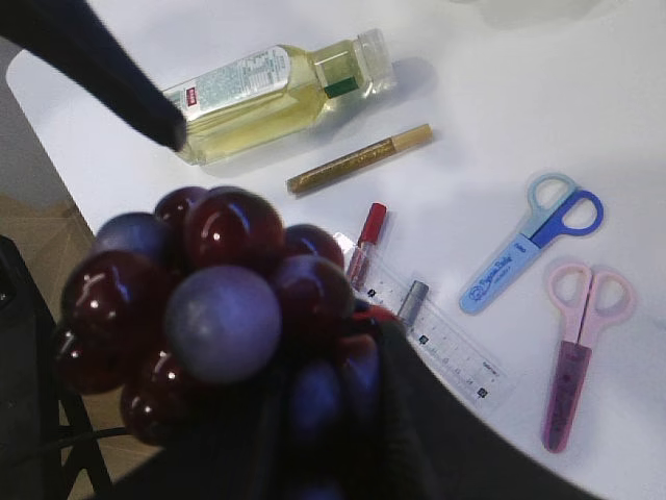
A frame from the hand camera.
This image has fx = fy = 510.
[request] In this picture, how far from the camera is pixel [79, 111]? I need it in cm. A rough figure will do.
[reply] approx. 57 centimetres
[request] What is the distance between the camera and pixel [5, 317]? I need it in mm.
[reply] approx. 457 millimetres
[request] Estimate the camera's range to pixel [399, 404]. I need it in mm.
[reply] approx. 84 millimetres
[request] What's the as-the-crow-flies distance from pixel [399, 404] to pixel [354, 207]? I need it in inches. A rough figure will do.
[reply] approx. 14 inches
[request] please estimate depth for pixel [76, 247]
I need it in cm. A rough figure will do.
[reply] approx. 150 centimetres
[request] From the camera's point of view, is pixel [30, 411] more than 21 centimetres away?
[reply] yes
